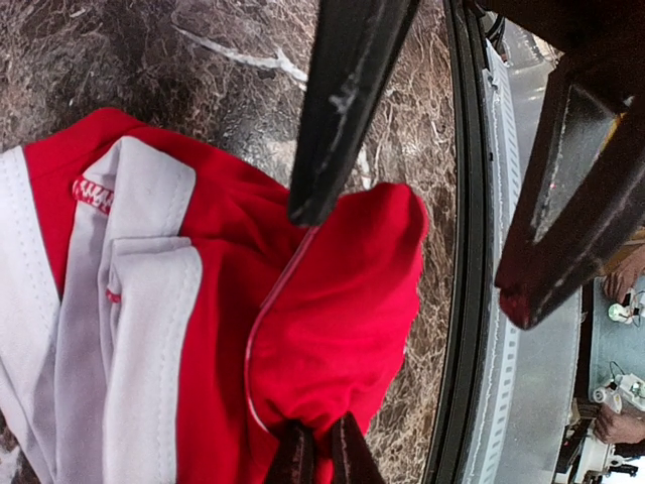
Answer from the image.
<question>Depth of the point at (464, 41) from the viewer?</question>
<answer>259 mm</answer>
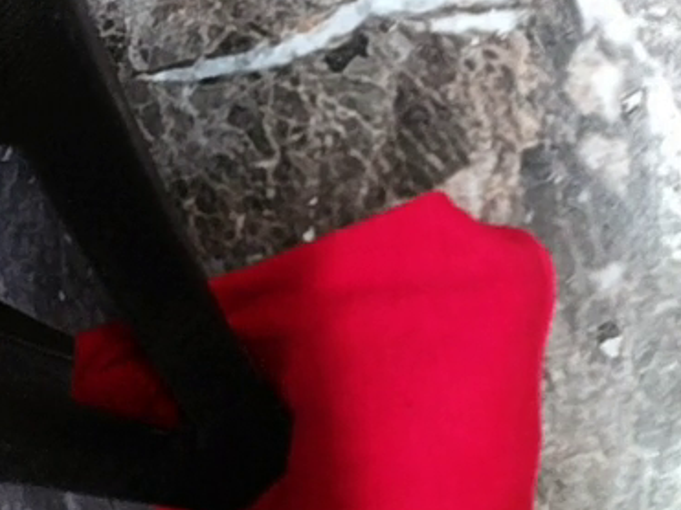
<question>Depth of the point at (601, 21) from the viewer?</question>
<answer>99 mm</answer>
